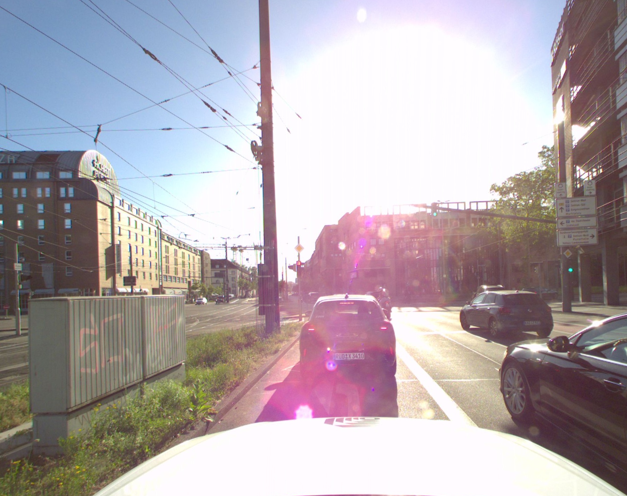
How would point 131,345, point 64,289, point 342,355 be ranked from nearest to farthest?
1. point 131,345
2. point 342,355
3. point 64,289

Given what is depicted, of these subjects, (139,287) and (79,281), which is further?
(139,287)

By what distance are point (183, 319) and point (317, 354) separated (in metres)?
2.26

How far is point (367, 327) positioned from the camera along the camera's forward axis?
212 inches

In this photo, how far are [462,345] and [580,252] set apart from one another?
25169 mm

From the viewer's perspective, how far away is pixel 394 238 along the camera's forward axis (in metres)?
75.2

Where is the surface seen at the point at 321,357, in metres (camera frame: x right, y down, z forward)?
(0.14, 1.76, 5.38)

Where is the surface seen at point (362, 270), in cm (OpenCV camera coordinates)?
(1124, 508, 7576)

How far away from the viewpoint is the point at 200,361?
23.8 ft

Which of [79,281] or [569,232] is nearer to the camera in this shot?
[569,232]

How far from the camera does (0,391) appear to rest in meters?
6.38

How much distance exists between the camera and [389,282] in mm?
73025

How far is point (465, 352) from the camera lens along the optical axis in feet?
25.2

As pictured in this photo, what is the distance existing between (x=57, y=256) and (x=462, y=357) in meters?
74.6

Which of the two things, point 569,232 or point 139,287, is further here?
point 139,287

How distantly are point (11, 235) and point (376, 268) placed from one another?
66.6 m

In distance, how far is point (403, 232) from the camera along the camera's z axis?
7389cm

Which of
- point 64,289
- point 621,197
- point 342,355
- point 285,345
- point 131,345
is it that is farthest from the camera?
point 64,289

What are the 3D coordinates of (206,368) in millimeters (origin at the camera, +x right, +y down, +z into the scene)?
(-1926, 2193, 6249)

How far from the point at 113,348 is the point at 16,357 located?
32.7 ft

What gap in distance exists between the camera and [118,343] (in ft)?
13.5

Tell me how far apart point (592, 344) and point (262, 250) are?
9.82 m

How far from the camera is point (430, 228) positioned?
74.2m
